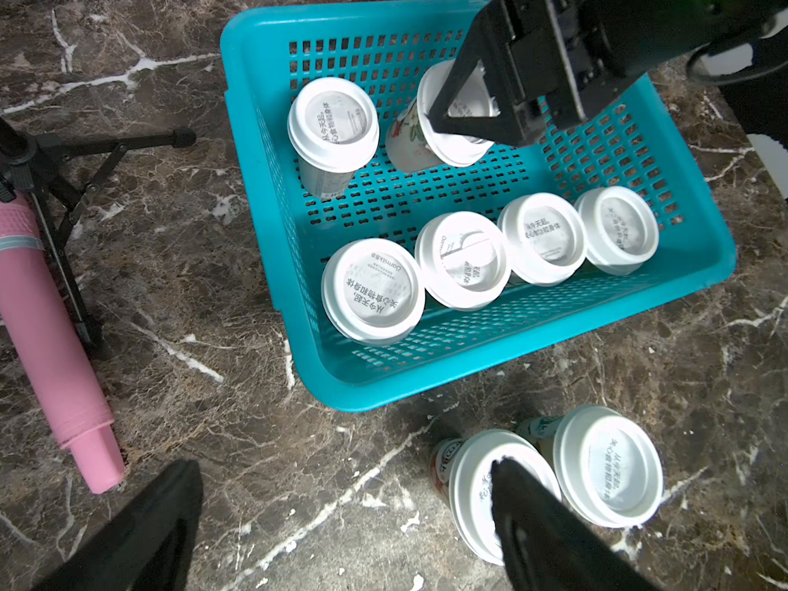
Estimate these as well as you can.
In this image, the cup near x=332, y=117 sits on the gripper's left.
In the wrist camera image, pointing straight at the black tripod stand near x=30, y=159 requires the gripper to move up.
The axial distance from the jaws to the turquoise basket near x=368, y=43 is 10.4 inches.
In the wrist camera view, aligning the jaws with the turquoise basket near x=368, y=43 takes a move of 0.8 inches to the right and 5.1 inches up.
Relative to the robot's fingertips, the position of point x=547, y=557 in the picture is lower.
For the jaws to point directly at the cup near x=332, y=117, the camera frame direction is up.
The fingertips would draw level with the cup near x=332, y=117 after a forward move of 8.7 inches.
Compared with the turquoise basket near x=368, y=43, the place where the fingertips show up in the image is lower.
